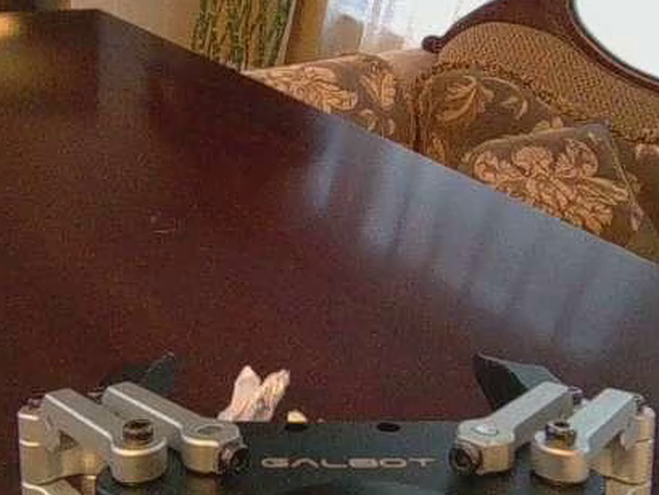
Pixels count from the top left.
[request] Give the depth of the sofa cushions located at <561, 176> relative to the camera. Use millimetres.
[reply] The sofa cushions located at <561, 176> has a depth from the camera of 1232 millimetres.
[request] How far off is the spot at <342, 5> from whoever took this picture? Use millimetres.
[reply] Seen from the camera, the spot at <342, 5> lies at a depth of 2563 millimetres.
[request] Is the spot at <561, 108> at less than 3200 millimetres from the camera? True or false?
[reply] True.
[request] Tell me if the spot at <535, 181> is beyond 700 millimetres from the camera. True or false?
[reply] True.
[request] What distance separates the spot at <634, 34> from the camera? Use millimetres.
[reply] The spot at <634, 34> is at a depth of 1962 millimetres.
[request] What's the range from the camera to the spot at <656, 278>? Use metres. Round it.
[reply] Measured from the camera, the spot at <656, 278> is 0.40 metres away.
